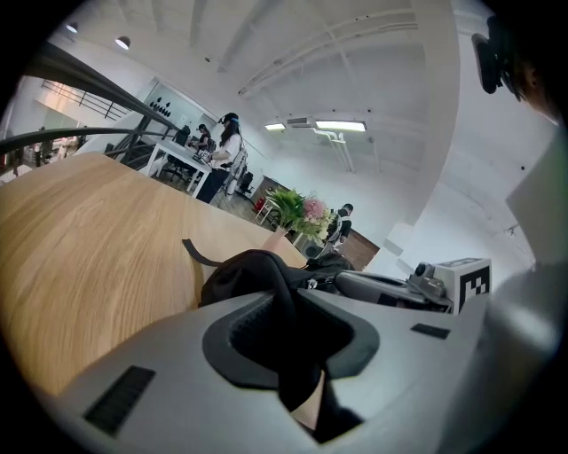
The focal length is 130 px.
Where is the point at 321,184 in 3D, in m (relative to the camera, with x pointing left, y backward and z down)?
(-1.120, -3.821, -1.226)

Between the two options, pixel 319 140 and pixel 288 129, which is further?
pixel 288 129

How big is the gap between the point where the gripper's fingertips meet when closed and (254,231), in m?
0.598

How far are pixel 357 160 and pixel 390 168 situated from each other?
37.30 inches

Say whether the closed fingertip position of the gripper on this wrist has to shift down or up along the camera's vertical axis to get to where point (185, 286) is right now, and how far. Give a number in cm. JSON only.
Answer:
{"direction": "down", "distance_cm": 5.7}

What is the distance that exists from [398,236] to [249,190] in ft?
17.977

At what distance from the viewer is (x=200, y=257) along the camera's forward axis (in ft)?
0.932

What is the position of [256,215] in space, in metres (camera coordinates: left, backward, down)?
(0.914, -4.415, -0.361)

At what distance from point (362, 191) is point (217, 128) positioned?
611.4 cm

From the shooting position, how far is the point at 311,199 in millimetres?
428

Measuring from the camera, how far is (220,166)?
5.295 ft

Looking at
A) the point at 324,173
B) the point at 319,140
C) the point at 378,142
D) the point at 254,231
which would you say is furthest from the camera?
the point at 324,173

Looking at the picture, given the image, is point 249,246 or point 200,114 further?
point 200,114

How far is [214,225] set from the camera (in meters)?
0.467

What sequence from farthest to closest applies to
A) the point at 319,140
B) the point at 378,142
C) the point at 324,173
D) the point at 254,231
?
the point at 324,173 > the point at 319,140 > the point at 378,142 > the point at 254,231

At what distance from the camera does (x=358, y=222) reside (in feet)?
9.574

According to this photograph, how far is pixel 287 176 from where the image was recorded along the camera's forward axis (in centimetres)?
482.1

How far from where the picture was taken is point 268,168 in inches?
226.09

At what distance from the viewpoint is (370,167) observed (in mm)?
3007

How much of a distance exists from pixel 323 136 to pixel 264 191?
313.8cm

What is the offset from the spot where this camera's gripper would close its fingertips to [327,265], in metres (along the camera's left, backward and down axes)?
(-0.124, -0.273, 0.067)

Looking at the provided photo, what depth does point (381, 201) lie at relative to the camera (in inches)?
105.78

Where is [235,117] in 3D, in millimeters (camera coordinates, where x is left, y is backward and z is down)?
(706, -1568, -1581)

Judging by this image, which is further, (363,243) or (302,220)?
(363,243)

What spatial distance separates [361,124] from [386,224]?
2074mm

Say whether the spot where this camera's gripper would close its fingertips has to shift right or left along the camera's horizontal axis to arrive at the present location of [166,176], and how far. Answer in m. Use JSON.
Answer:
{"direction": "left", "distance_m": 2.515}

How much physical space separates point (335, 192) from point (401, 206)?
1.671 meters
